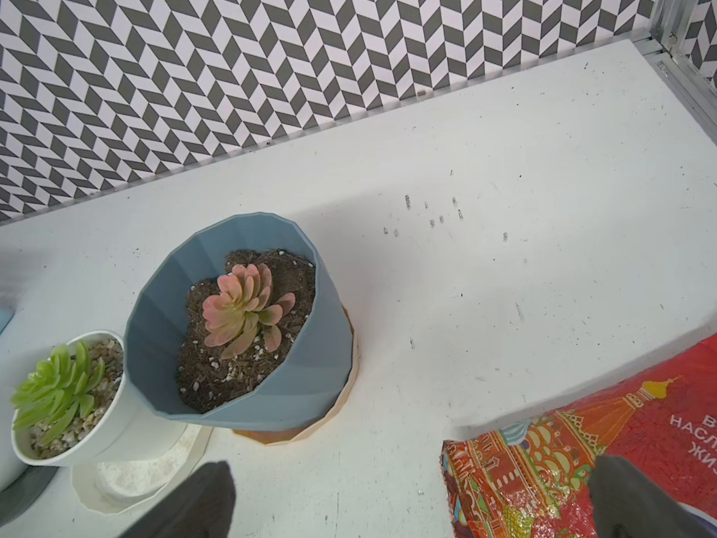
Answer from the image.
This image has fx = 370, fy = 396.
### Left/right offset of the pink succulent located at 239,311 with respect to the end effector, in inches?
left 3.7 in

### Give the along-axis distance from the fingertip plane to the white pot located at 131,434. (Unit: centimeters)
12.7 cm

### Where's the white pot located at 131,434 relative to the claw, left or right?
left

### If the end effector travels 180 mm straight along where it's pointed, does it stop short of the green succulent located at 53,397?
no

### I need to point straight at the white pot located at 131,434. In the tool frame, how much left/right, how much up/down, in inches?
left 7.4 in, down 5.7 in

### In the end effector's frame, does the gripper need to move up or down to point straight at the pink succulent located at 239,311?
down

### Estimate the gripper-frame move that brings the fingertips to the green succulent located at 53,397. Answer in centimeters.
left 23.1 cm, down 10.9 cm, forward 12.6 cm

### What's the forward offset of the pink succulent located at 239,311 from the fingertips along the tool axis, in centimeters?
13.8 cm

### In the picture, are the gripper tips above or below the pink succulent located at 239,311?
below

